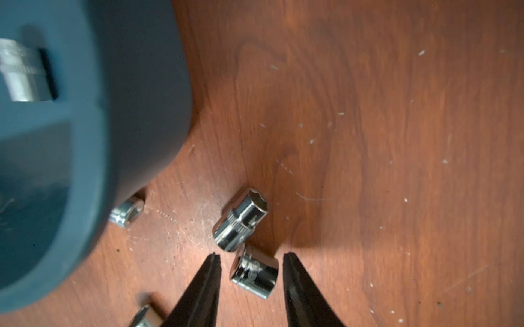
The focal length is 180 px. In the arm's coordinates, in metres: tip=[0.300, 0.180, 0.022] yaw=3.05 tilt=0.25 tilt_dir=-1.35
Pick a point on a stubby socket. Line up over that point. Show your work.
Stubby socket: at (233, 228)
Where the gripper would land: (256, 266)
Error right in the image ≈ -0.011 m
Error up in the image ≈ 0.022 m
Image right, in the arm's axes = (cos(yaw), sin(yaw)) = (cos(3.05), sin(3.05)) = (-0.996, 0.091)
Image up, in the arm's axes = (-sin(yaw), cos(yaw)) = (-0.091, -0.996)
Move = error right × image right + error up × image up = -0.011 × (-0.996, 0.091) + 0.022 × (-0.091, -0.996) = (0.009, -0.023) m
New position = tip + move = (0.300, 0.180) + (0.009, -0.023) = (0.309, 0.157) m
Distance to move = √(0.009² + (-0.023)²) = 0.025 m
Lined up to begin with (within 0.02 m)? 0.025 ≥ 0.02, so no
